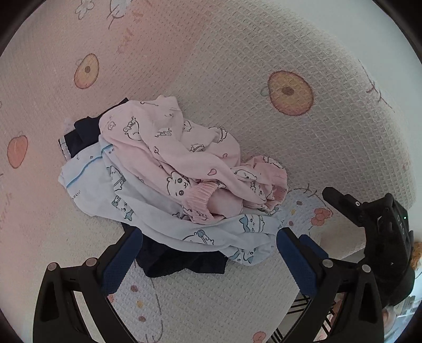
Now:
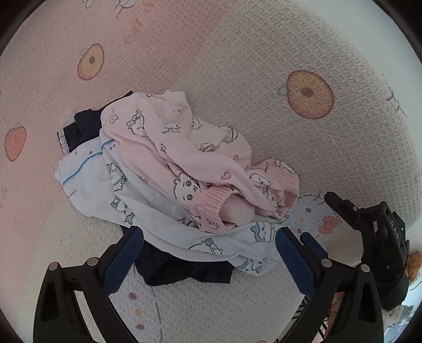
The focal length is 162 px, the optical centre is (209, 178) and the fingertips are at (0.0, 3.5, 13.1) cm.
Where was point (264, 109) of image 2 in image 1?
[250, 109]
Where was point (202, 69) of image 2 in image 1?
[191, 74]
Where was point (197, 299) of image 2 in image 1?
[195, 289]
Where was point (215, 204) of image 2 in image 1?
[202, 198]
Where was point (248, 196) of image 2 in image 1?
[233, 190]
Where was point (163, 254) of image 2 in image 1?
[160, 246]
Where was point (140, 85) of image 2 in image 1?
[135, 92]
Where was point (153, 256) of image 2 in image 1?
[152, 248]
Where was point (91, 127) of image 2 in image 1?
[91, 134]
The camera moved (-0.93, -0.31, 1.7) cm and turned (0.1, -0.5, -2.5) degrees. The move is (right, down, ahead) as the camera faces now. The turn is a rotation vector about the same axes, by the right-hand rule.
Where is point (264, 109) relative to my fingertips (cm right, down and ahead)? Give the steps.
Same point in image 1: (250, 109)
Lens distortion: too large to triangulate
Estimated depth: about 18.0 cm
Right of the camera: about 6.9 cm
Down from the camera: about -8.5 cm
From the fingertips = (right, down, depth) - fingertips = (6.9, -8.5, 18.0) - (0.0, 3.5, 13.1) = (6.9, -12.0, 4.9) cm
Would closing now pinch that exact spot? no
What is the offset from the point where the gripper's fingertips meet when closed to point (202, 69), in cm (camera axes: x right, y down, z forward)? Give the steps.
Same point in image 1: (191, 74)
Lens distortion: too large to triangulate
Estimated depth: about 18.2 cm
Right of the camera: about -0.9 cm
Down from the camera: about -14.7 cm
From the fingertips = (right, down, depth) - fingertips = (-0.9, -14.7, 18.2) - (0.0, 3.5, 13.1) = (-0.9, -18.2, 5.1) cm
Would closing now pinch that exact spot? no
